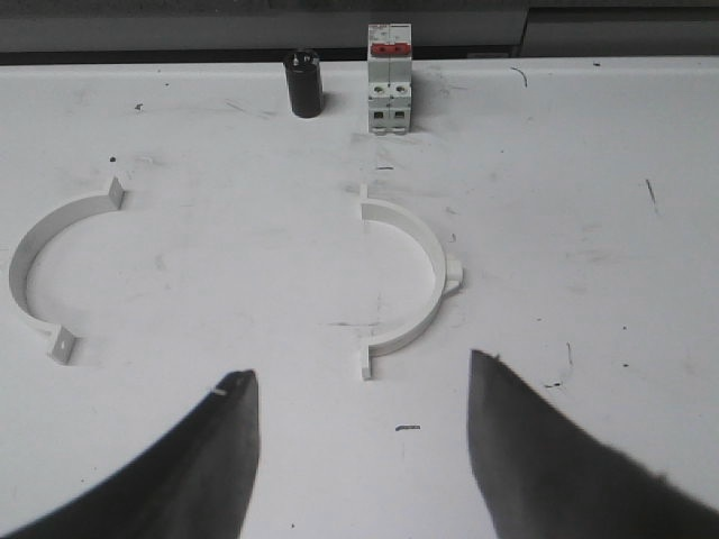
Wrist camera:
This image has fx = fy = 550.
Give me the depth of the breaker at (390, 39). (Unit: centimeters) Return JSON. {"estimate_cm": 44.1}
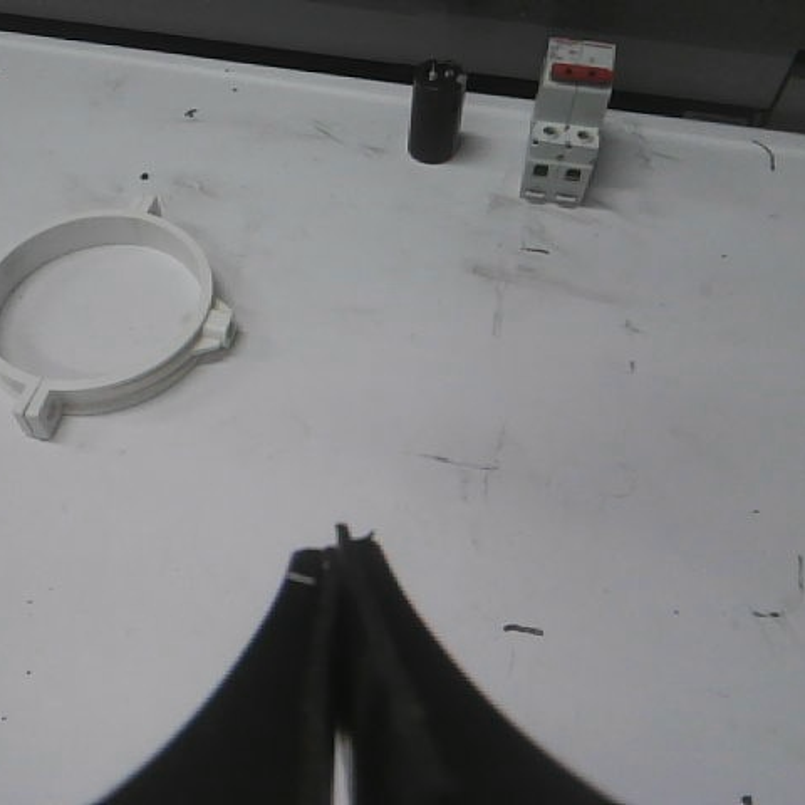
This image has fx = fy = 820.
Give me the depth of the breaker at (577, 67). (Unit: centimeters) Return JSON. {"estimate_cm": 43.0}
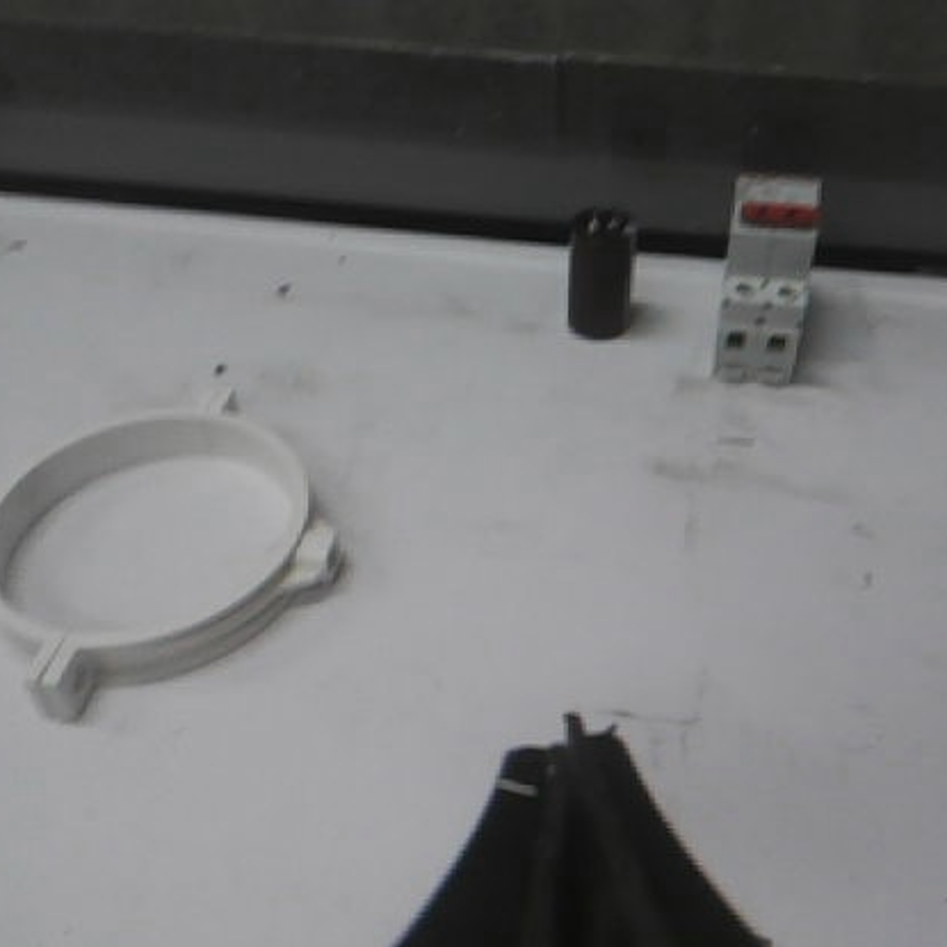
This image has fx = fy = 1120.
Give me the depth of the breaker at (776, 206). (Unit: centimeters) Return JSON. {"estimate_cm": 46.3}
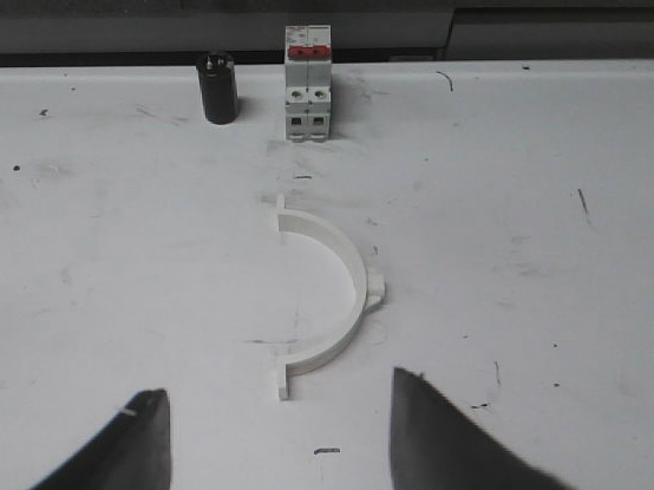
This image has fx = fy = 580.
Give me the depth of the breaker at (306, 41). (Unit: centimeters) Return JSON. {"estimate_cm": 44.1}
